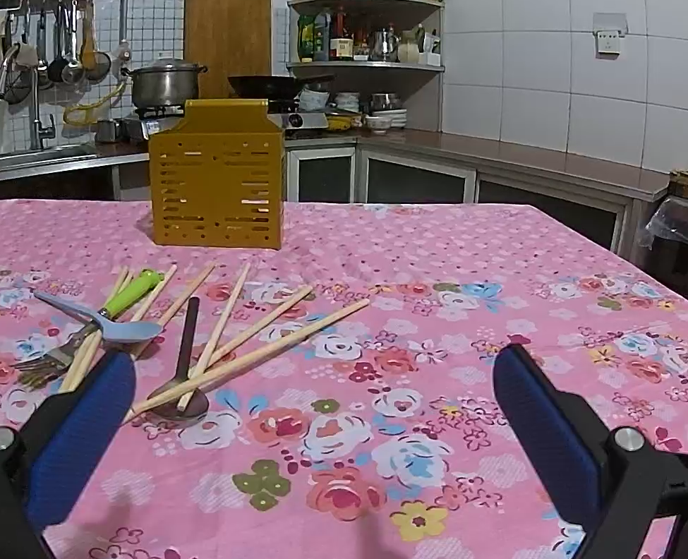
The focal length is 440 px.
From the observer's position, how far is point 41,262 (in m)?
0.394

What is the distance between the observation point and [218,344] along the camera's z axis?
0.987 ft

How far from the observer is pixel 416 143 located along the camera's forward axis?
1.447m

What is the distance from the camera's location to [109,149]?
1.196m

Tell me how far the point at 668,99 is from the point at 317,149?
1332 mm

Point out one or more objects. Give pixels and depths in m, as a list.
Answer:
- green-handled fork [85,334]: 0.279 m
- dark spoon [184,356]: 0.278 m
- slotted yellow utensil holder [216,183]: 0.457 m

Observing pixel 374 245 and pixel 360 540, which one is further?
pixel 374 245

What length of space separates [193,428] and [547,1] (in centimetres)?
187.2

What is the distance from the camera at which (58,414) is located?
0.072 metres

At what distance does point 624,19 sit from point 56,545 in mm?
1859

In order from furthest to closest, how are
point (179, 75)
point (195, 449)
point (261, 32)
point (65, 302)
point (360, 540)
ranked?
point (261, 32), point (179, 75), point (65, 302), point (195, 449), point (360, 540)

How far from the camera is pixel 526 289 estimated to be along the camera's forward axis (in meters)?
0.405

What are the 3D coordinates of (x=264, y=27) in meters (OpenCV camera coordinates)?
(-0.358, -1.166, 1.751)

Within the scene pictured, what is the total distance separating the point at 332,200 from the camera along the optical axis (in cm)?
165.4

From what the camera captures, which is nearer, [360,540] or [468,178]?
[360,540]

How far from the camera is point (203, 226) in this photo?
0.475 m

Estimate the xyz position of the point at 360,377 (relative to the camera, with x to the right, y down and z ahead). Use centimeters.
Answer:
(1.1, 6.4, 27.9)

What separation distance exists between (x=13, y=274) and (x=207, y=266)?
0.215m
